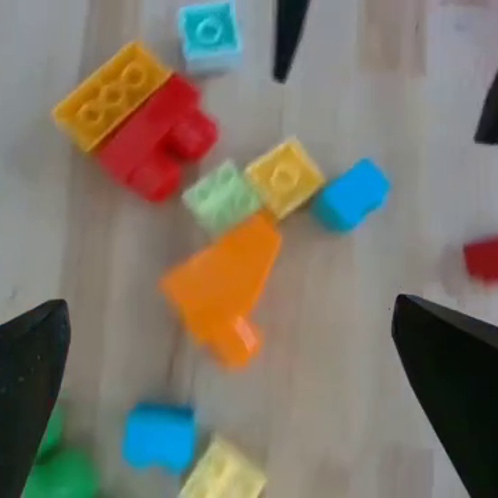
1. Sorting the blue block at (x=161, y=423) and the small blue cube at (x=350, y=195) by pixel x in ascending order, which comes first, the small blue cube at (x=350, y=195) or the blue block at (x=161, y=423)?
1. the small blue cube 2. the blue block
2.
2. If the arm reached for the image centre instead of the yellow block at (x=114, y=90), which way would it be off from the yellow block at (x=114, y=90), left or right?
1. right 2. left
1.
3. Would pushing the small blue cube at (x=350, y=195) away from the blue block at (x=161, y=423) send it rightward in this image?
1. yes 2. no
1.
